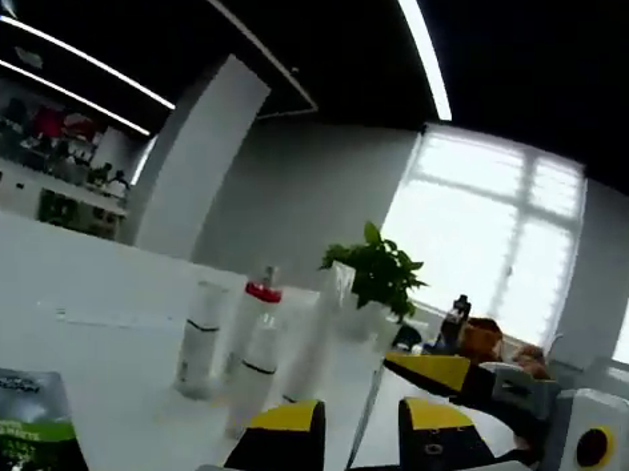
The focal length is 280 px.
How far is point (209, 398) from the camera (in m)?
0.254
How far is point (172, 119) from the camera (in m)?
2.133
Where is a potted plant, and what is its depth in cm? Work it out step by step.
Pixel: (385, 269)
Edge pixels: (357, 245), (405, 315)
Apparent size = √((405 − 357)² + (315 − 245)²) = 85 px
True size ≈ 29.4 cm
Distance = focal length × true size / apparent size = 280 × 29.4 / 85 = 96.8 cm
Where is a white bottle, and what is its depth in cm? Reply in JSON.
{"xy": [255, 371], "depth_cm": 21.3}
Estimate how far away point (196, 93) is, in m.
2.058
